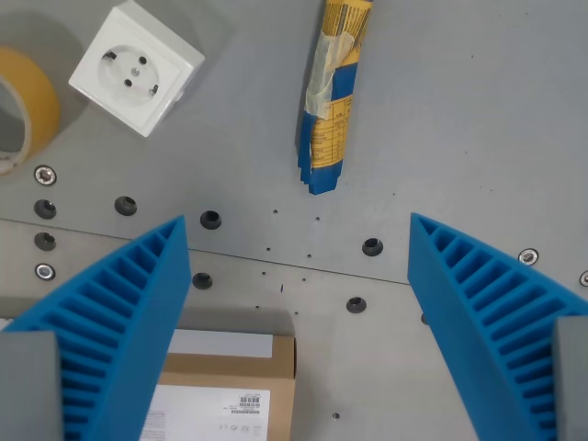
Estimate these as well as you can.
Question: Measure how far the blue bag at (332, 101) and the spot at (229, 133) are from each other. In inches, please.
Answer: It's about 3.6 in.

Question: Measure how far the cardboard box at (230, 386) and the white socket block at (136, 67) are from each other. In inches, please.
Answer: It's about 10.3 in.

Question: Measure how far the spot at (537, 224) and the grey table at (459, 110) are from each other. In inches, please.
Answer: It's about 4.9 in.

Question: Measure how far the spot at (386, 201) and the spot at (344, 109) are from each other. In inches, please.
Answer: It's about 3.7 in.

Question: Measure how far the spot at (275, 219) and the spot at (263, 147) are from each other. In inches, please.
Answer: It's about 2.5 in.

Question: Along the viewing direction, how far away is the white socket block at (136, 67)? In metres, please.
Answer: It's roughly 0.382 m from the lens.

